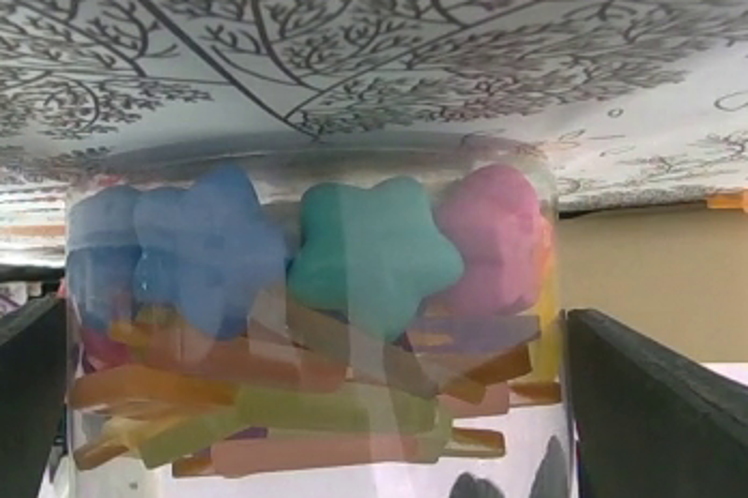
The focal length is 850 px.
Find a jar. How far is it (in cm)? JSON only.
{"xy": [323, 432], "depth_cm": 10.8}
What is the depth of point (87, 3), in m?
0.060
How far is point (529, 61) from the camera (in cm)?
8.0
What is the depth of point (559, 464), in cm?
13.0
